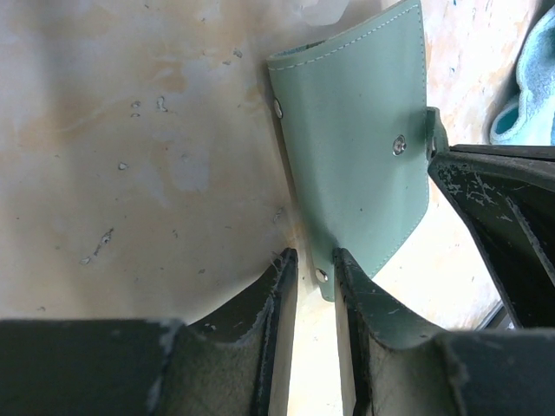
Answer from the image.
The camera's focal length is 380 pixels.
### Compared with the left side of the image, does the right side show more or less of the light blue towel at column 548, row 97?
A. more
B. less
A. more

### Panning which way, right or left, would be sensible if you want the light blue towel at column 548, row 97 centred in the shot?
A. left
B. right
B. right

